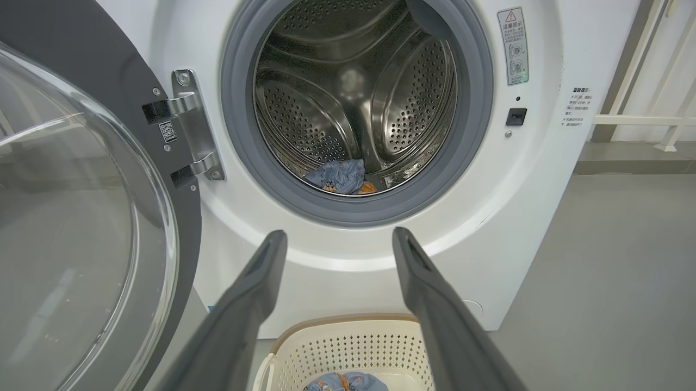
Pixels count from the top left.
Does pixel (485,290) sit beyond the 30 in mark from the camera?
no

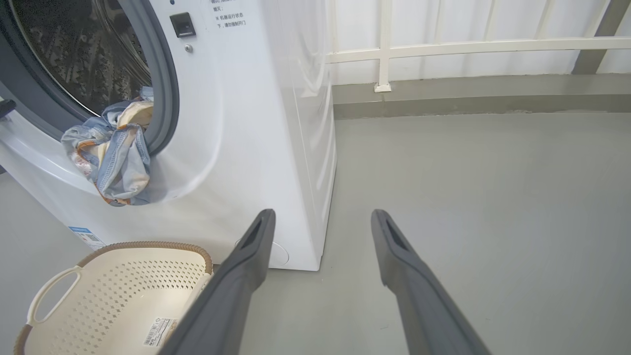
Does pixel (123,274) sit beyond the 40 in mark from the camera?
no

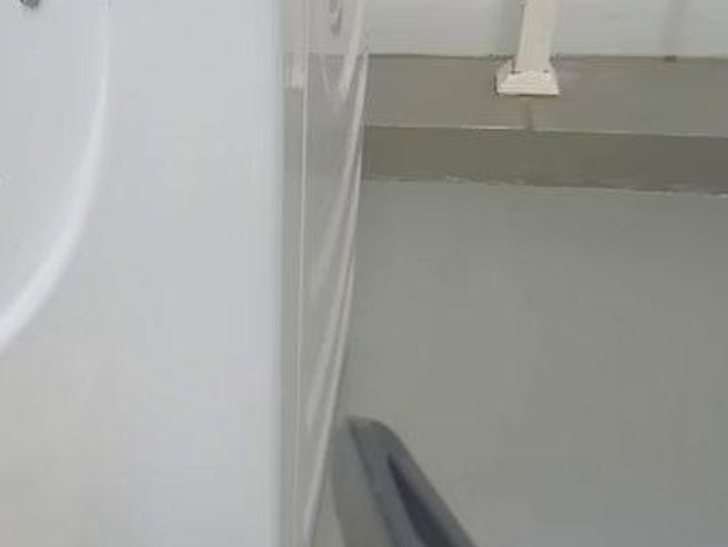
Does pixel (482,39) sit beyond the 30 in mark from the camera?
yes

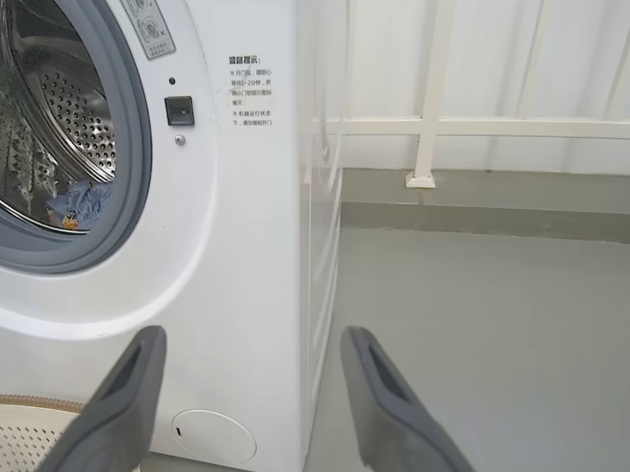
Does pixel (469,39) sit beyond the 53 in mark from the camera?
no

